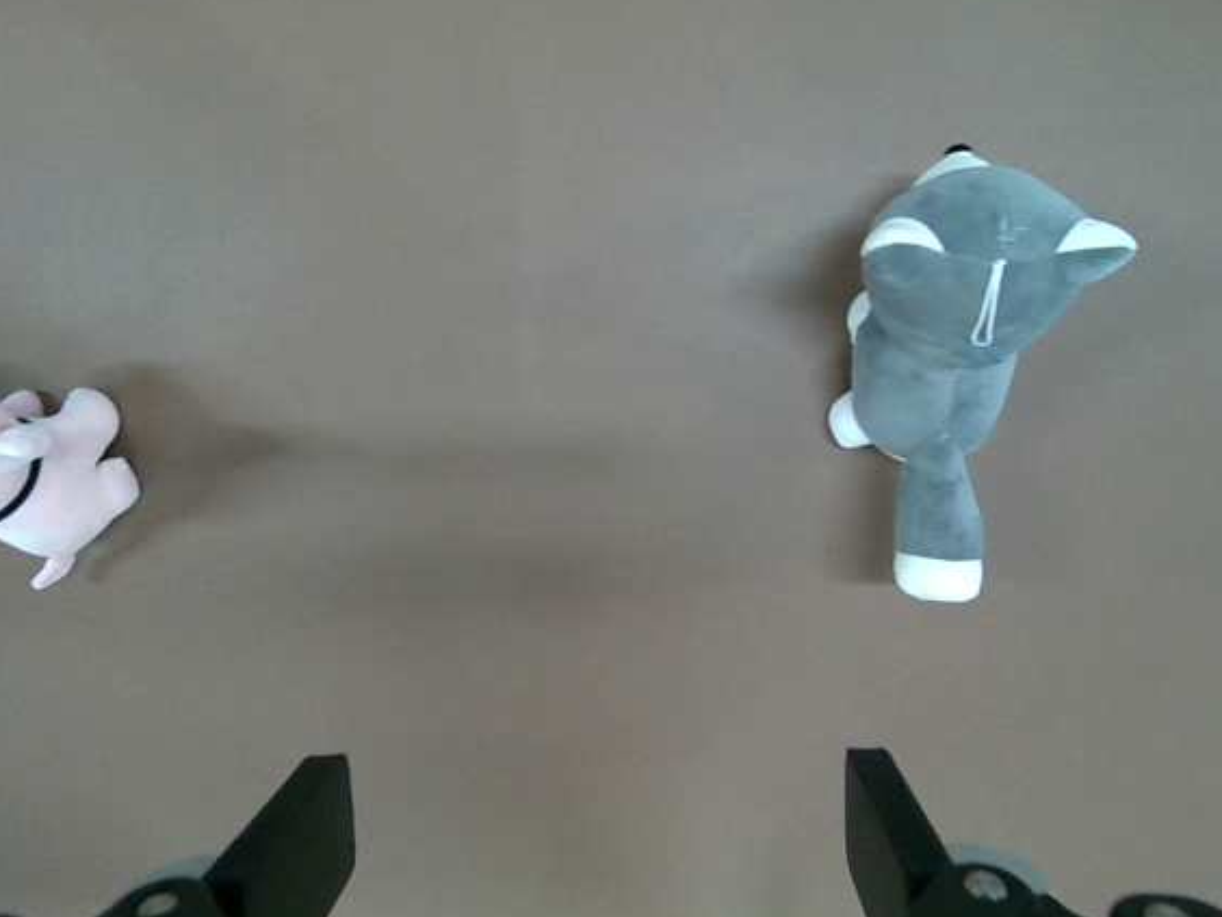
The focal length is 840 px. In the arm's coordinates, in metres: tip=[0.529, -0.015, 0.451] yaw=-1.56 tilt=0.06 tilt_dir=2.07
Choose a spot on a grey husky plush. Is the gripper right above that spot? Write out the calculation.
Grey husky plush: pixel (976, 259)
Where the gripper would land: (665, 451)
Error right in the picture ≈ 0.166 m
Error up in the picture ≈ 0.120 m
Picture right, in the arm's axes = (cos(yaw), sin(yaw)) = (cos(-1.56), sin(-1.56)) = (0.011, -1.000)
Picture up, in the arm's axes = (-sin(yaw), cos(yaw)) = (1.000, 0.011)
Move = error right * picture right + error up * picture up = 0.166 * (0.011, -1.000) + 0.120 * (1.000, 0.011) = (0.122, -0.165) m
New position = tip + move = (0.529, -0.015) + (0.122, -0.165) = (0.651, -0.180) m
Length of the move = sqrt(0.122^2 + (-0.165)^2) = 0.205 m
Lined up (within 0.02 m)? 0.205 >= 0.02, so no
